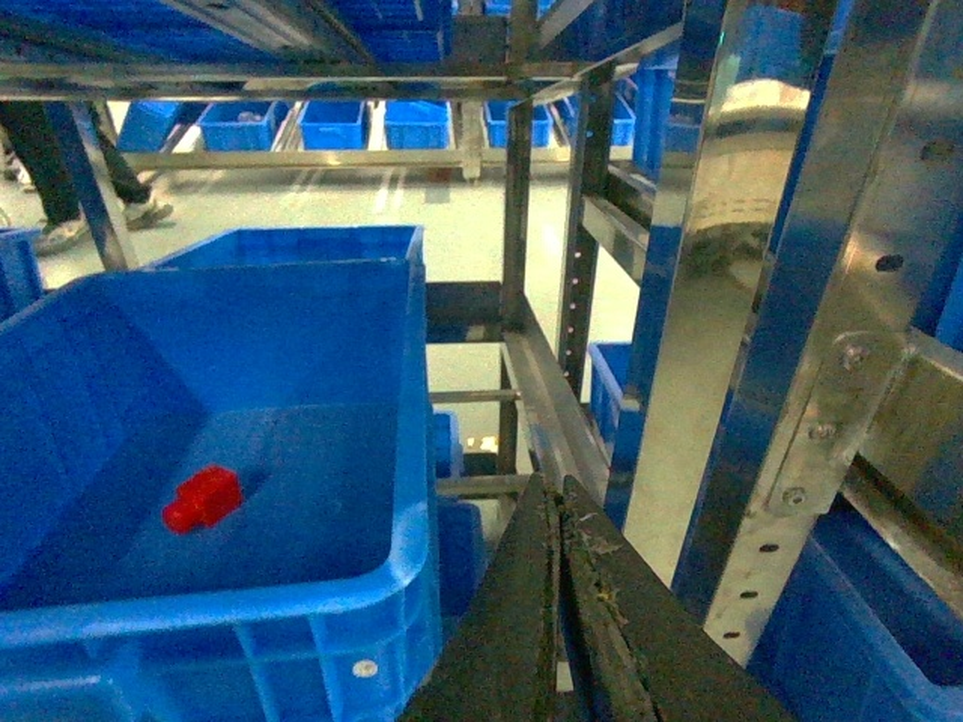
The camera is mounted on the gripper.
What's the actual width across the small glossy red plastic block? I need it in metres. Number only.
0.043
